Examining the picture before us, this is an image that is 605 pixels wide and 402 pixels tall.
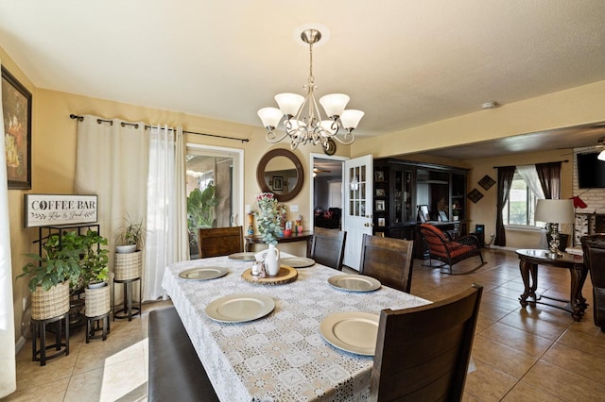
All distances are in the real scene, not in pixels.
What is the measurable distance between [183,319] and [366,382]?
3.29 feet

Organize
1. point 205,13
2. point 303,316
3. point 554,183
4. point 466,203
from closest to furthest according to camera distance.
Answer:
point 303,316 < point 205,13 < point 554,183 < point 466,203

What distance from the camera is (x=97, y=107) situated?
9.40ft

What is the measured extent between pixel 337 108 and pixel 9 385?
8.98 feet

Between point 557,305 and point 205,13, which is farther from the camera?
point 557,305

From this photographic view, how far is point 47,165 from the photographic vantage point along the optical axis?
2617 millimetres

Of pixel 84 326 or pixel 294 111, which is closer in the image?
pixel 294 111

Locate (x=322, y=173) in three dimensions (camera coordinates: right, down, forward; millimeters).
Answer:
(665, -912, 8664)

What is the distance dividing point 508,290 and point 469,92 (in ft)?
9.36

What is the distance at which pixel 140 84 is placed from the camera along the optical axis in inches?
98.2

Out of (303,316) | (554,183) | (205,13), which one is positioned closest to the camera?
(303,316)

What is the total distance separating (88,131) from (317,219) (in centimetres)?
532

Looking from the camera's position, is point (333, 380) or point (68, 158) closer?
point (333, 380)

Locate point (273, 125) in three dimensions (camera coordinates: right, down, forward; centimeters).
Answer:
(-21, -54, 190)

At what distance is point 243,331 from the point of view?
1.08 m

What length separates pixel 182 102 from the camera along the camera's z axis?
9.68 ft

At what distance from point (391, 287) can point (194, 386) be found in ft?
4.35

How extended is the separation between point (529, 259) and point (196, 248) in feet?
13.6

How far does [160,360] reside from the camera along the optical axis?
130cm

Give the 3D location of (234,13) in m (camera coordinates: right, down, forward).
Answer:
(-0.39, -1.09, 1.54)

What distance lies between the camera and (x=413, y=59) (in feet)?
6.66

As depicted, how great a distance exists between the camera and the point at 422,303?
4.52 ft

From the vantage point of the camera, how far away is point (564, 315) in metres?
2.88
